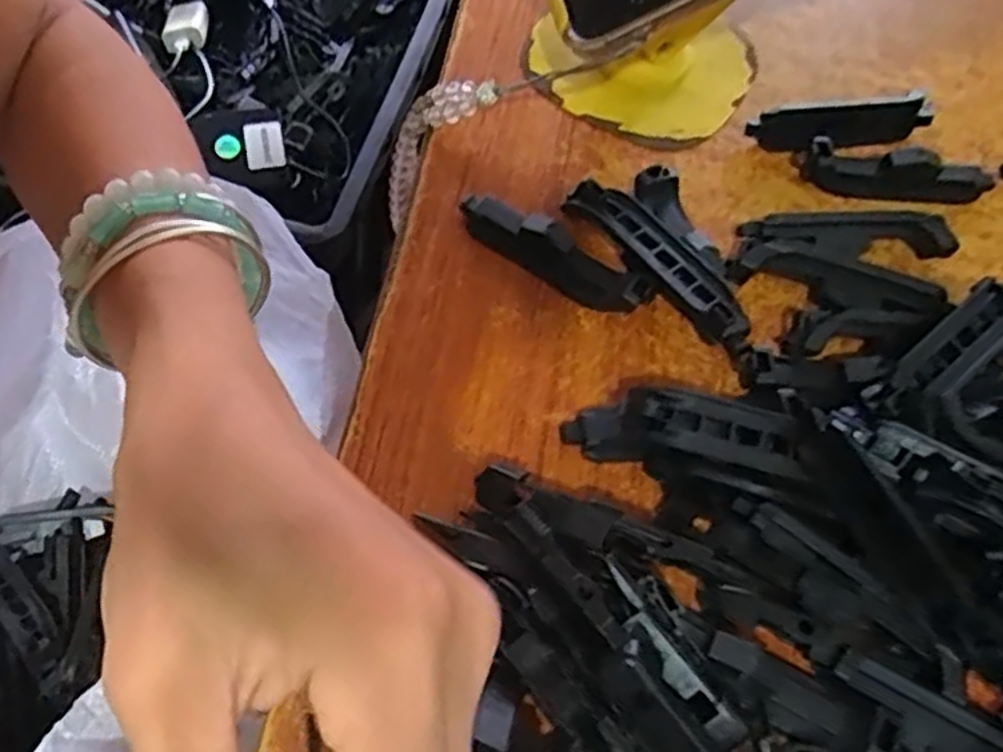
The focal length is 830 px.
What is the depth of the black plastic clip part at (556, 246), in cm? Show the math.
Edges: (464, 199), (638, 307)
Real size: about 7.4 cm
Size in pixels = sqrt((638 - 464)^2 + (307 - 199)^2) = 205 px
Depth = focal length * real size / size in pixels = 830 * 7.4 / 205 = 30.0 cm
